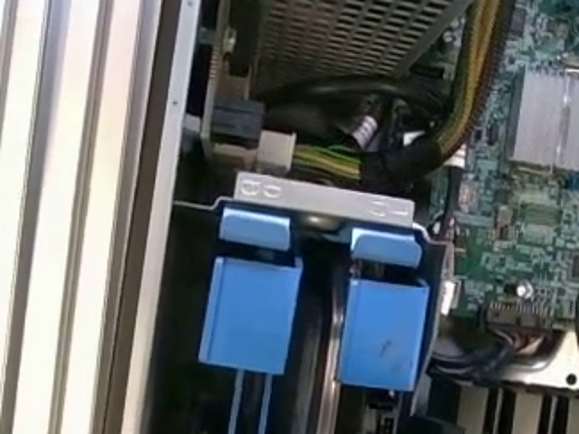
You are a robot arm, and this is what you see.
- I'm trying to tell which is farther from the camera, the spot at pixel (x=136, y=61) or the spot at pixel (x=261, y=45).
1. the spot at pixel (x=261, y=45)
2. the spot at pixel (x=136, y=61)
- 2
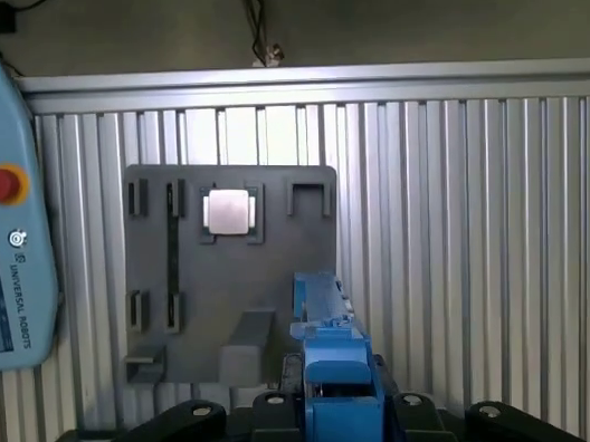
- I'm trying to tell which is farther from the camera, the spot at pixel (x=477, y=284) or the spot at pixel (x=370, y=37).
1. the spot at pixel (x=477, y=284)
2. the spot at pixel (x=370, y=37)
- 2
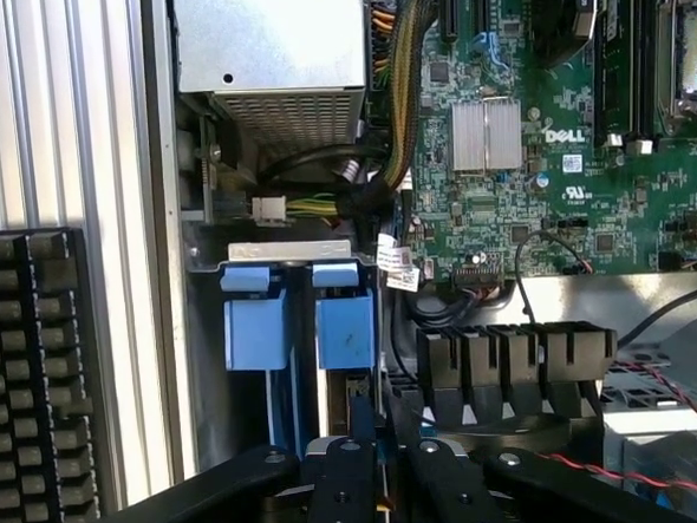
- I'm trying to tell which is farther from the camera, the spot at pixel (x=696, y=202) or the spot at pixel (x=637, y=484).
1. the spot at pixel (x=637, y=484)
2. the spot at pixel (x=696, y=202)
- 2
